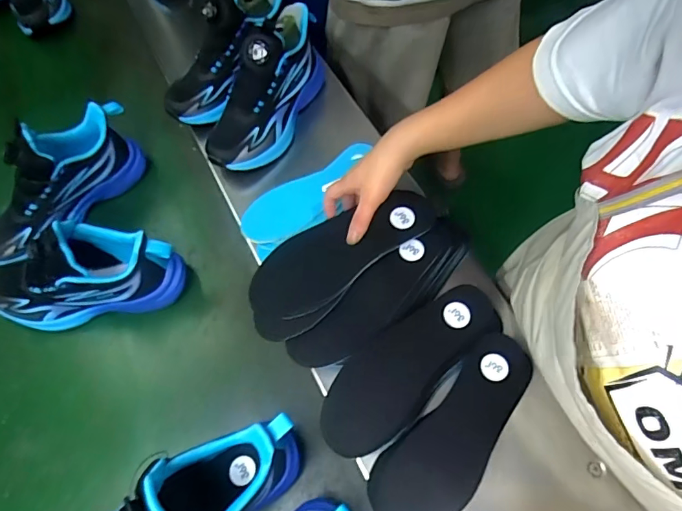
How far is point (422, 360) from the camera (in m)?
0.48
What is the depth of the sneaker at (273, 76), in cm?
62.9
